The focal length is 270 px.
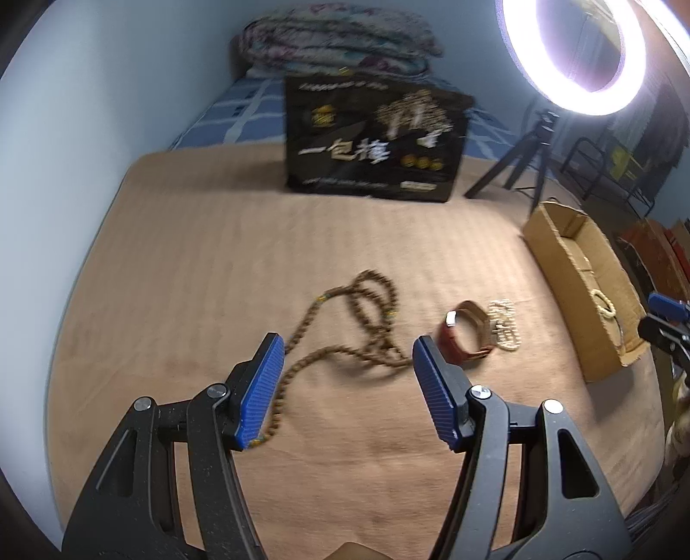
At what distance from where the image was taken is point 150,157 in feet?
1.129

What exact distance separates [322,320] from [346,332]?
0.081ft

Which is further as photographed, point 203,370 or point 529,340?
point 529,340

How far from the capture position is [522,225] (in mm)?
365

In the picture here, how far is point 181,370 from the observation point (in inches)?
7.39

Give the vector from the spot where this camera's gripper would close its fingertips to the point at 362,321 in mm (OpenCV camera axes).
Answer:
(15, 11, 109)

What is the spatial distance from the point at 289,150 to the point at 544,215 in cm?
35.0

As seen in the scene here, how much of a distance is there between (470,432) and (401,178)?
324mm

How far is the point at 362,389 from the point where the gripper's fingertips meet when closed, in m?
0.096

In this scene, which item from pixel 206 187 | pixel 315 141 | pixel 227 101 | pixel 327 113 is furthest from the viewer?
pixel 227 101

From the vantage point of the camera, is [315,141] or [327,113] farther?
[315,141]

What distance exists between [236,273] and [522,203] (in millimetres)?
487

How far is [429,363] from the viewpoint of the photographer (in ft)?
0.308

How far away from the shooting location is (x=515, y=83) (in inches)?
45.08

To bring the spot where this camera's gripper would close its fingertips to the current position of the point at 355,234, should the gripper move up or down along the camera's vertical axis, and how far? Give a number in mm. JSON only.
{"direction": "up", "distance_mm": 78}

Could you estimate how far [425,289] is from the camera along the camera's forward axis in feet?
0.881

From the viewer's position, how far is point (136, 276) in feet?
0.760

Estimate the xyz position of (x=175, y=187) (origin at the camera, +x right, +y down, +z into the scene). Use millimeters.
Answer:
(-253, -125, 321)

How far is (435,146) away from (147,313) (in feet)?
1.276

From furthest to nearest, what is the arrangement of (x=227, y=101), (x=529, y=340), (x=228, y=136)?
(x=227, y=101) → (x=228, y=136) → (x=529, y=340)

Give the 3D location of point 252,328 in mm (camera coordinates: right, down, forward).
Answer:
(-83, 50, 222)

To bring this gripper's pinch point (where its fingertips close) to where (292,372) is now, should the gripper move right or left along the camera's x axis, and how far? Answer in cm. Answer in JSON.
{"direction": "left", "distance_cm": 4.3}

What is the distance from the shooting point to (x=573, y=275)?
0.235m

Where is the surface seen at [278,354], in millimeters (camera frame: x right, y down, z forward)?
(-29, 36, 108)

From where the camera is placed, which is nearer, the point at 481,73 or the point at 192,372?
the point at 192,372

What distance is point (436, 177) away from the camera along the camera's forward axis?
1.093 feet

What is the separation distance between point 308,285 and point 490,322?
0.183 m
